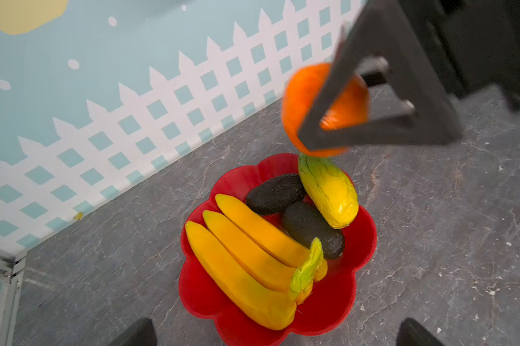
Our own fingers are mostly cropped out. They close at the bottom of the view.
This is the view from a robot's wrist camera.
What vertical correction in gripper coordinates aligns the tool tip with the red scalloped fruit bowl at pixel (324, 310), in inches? Go 4.9in down.
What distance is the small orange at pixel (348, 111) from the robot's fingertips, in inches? Around 4.7in to the small orange at pixel (348, 111).
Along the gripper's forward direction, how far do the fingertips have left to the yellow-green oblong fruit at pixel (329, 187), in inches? Approx. 7.7in.
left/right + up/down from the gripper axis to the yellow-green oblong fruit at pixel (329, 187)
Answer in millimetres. You'd move 68mm right and 31mm down.
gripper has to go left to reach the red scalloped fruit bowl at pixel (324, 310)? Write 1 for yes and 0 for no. 0
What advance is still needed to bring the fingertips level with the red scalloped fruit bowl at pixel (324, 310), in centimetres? Looks like 11.3cm.
